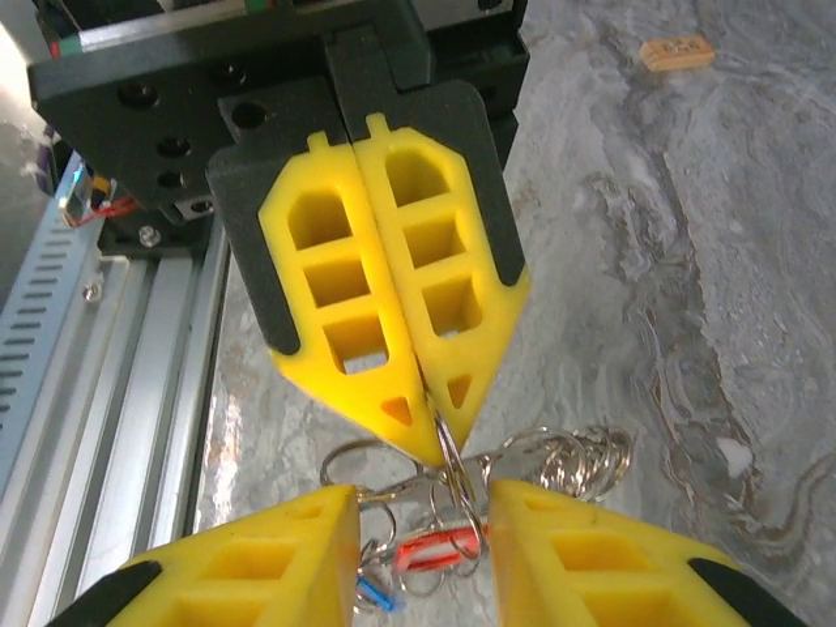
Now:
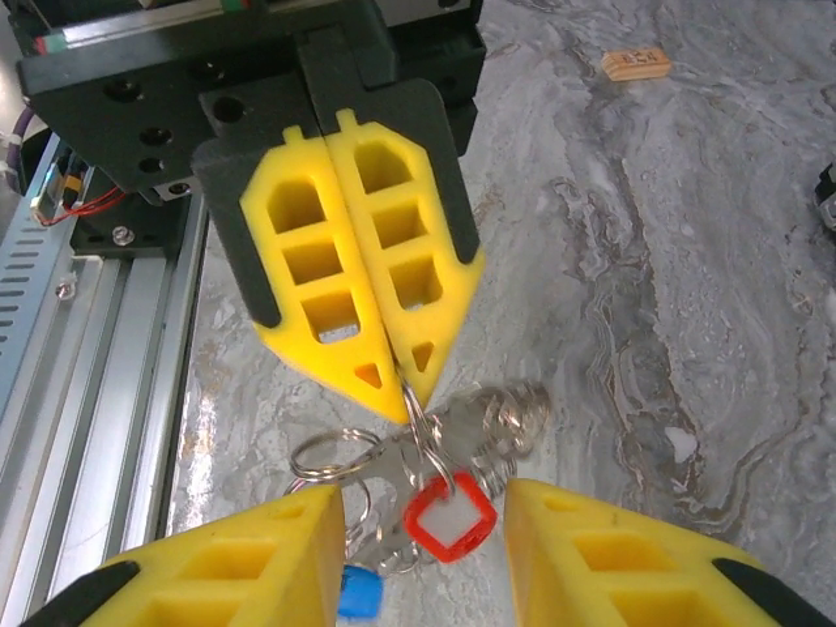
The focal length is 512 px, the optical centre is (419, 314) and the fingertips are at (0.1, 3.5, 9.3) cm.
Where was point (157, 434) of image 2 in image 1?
[183, 440]
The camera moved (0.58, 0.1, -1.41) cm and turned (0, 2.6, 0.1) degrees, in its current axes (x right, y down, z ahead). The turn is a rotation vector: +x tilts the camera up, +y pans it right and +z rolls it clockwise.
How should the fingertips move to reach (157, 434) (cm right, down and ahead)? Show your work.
Match in image 1: (183, 440)
Lens distortion: small
Corrected for the turn = (183, 440) rotated by (0, -2.6, -0.1) degrees = (154, 443)
Shift in y = 443 - 434 = 9 px, too small to triangulate
Depth by eye ~ 28.5 cm
Right of the camera ~ -14.8 cm
Down from the camera ~ 6.8 cm
Offset = (right, down, depth) - fingertips = (-14.8, 6.8, 28.5) - (0.1, 3.5, 9.3) = (-14.9, 3.3, 19.2) cm
Between the fingers? no
